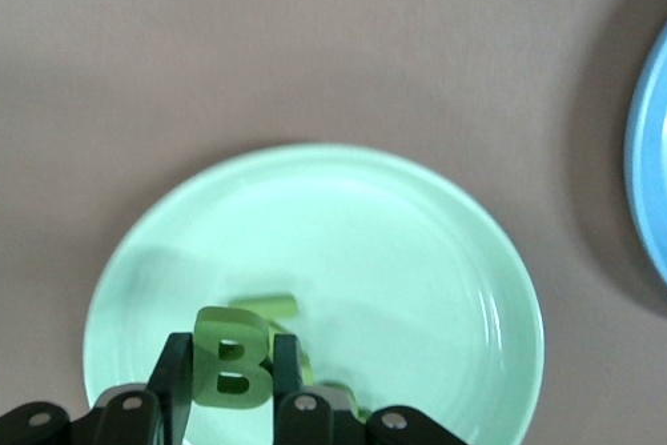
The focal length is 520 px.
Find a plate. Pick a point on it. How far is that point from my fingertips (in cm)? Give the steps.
Where the fingertips would meet: pixel (231, 383), depth ≈ 16.4 cm
Plate: pixel (412, 288), depth ≈ 23.7 cm
Forward = object depth - fingertip depth = 23.7 - 16.4 = 7.3 cm
Right of the fingertips ≈ 7.8 cm
Down from the fingertips ≈ -1.6 cm
Distance = √(forward² + right² + down²) = √(7.3² + 7.8² + (-1.6)²) = 10.8 cm
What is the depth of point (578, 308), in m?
0.244
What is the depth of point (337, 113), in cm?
22.5
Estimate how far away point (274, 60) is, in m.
0.220
